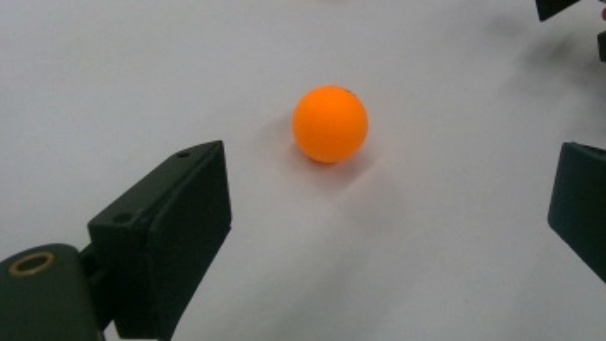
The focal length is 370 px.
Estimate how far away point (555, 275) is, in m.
0.189
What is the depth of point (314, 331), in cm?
15.1
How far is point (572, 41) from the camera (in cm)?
36.0
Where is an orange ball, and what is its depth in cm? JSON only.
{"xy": [329, 115], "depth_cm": 18.5}
